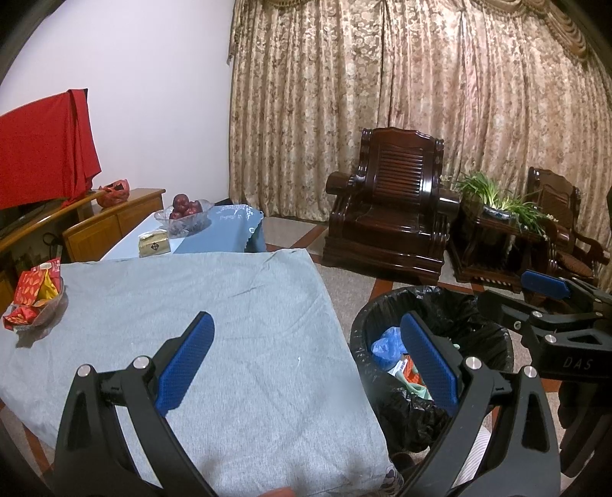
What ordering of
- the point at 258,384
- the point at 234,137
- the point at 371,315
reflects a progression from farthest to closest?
the point at 234,137, the point at 371,315, the point at 258,384

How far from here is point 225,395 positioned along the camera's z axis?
0.983 ft

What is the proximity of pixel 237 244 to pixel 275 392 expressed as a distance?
0.620 m

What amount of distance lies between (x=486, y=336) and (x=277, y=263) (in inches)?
22.10

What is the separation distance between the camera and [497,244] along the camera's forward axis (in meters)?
1.607

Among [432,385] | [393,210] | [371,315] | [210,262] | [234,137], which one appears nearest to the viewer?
[432,385]

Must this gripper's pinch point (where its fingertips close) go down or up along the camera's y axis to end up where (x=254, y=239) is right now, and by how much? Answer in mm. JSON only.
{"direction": "up", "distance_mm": 98}

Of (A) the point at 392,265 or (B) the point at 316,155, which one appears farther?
(B) the point at 316,155

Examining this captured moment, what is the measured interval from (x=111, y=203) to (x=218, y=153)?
1.515 m

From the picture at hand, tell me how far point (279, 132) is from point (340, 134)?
0.644 meters

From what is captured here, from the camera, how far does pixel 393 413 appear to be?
25.9 cm

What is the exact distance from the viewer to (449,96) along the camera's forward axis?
1421 millimetres

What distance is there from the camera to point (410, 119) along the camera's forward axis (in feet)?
5.399

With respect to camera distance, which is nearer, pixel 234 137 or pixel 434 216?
pixel 434 216

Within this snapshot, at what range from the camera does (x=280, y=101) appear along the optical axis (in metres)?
2.049

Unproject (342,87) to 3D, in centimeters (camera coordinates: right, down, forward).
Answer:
(32.1, -150.5, 176.7)

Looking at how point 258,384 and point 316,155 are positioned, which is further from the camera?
point 316,155

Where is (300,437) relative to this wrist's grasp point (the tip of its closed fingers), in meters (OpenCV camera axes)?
(-0.009, 0.216, 0.113)

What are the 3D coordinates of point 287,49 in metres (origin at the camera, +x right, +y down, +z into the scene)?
(-0.209, -2.096, 1.769)

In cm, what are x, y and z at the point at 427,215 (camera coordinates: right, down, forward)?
(86.0, -25.6, 152.3)

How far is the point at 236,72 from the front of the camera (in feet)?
6.745

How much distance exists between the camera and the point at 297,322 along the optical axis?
0.456m

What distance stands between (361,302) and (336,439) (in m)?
1.077

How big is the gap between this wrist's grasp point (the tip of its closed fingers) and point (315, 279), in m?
0.440

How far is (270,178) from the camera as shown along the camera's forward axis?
2439mm

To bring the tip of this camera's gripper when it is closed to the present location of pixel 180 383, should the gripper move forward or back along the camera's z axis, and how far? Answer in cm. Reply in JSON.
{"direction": "back", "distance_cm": 6.1}

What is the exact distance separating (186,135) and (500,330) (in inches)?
99.93
